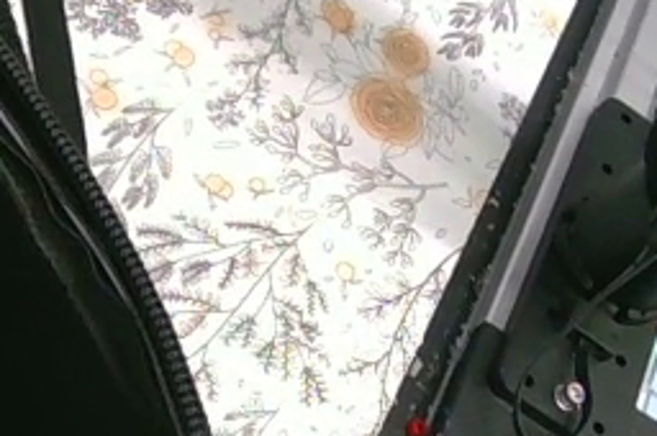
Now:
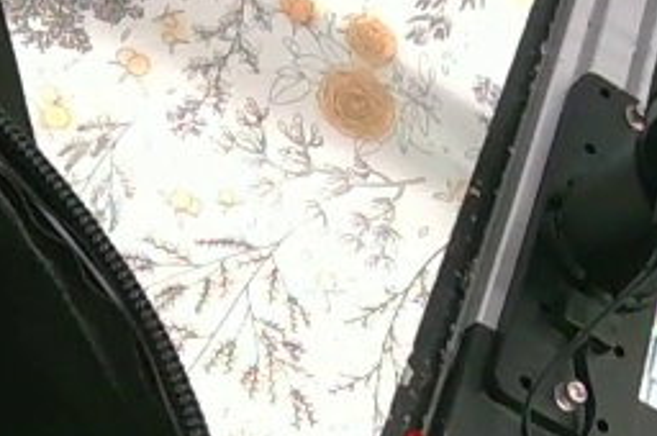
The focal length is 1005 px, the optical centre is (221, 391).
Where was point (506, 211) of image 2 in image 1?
[522, 222]
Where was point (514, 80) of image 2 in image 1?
[540, 101]
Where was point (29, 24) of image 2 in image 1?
[85, 11]
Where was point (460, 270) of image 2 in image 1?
[474, 274]
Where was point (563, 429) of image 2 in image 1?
[558, 427]
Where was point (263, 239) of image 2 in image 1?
[288, 227]
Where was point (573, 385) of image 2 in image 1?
[573, 387]
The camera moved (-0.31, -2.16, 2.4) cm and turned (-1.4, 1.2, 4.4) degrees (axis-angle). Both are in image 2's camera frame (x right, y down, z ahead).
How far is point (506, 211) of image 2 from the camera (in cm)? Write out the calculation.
In image 1: (522, 222)
Lens distortion: small
Without the rotation = (522, 222) rotated by (1.4, -1.2, -4.4) degrees = (486, 176)
Disparity in y = 176 - 211 = -35 px
Pixels from centre = 176 - 391 = -215 px
Depth = (focal length * move down - pixels from centre * move ahead) / disparity = (1005 * (-2.16) - (-215) * 2.4) / (-35) = (-2170.8 - (-516)) / (-35) = -1654.8 / (-35) = 47.3 cm
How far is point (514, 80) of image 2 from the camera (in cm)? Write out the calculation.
In image 1: (540, 101)
Lens distortion: small
Without the rotation = (540, 101) rotated by (1.4, -1.2, -4.4) degrees = (495, 53)
Disparity in y = 53 - 80 = -27 px
Pixels from centre = 53 - 391 = -338 px
Depth = (focal length * move down - pixels from centre * move ahead) / disparity = (1005 * (-2.16) - (-338) * 2.4) / (-27) = (-2170.8 - (-811.2)) / (-27) = -1359.6 / (-27) = 50.4 cm
